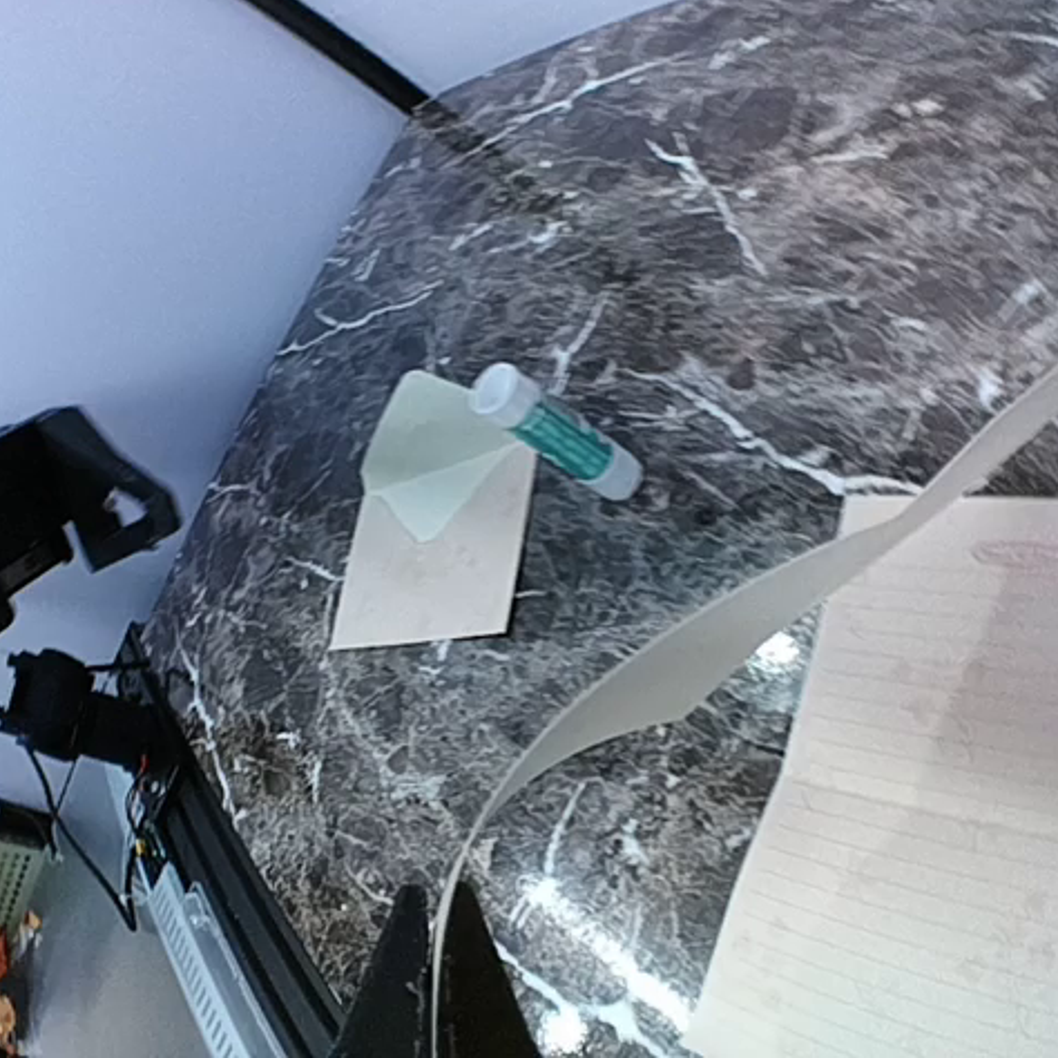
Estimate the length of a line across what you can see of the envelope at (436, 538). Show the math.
Real span ≈ 14.7 cm
Opposite edges: (418, 641), (463, 388)
Apparent span = sqrt((463 - 418)^2 + (641 - 388)^2) = 257 px
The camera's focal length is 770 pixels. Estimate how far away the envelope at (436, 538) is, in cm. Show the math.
Distance = focal length * real span / apparent span = 770 * 14.7 / 257 = 44.0 cm
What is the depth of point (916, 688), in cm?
21.0
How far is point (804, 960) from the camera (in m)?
0.199
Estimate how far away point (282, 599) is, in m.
0.568
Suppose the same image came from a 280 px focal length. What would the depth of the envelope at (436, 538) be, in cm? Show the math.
Distance = focal length * real span / apparent span = 280 * 14.7 / 257 = 16.0 cm
